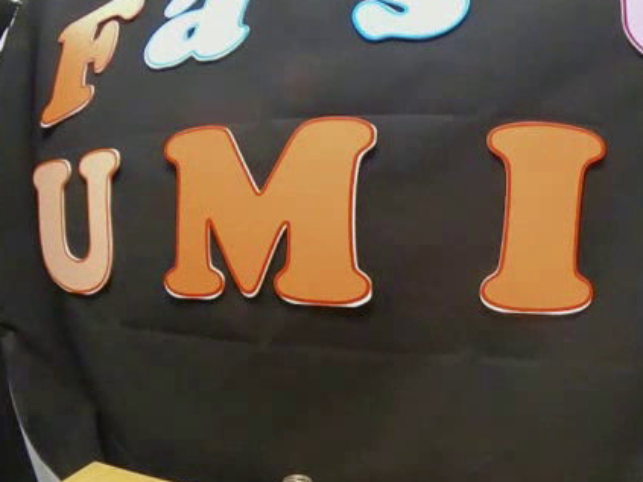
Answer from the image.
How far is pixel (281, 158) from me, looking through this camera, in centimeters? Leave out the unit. 76.0
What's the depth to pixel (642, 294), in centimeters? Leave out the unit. 59.0
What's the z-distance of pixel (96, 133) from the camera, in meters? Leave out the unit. 0.890
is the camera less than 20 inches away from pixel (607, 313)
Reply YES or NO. NO
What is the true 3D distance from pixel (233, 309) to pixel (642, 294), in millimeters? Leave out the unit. 643
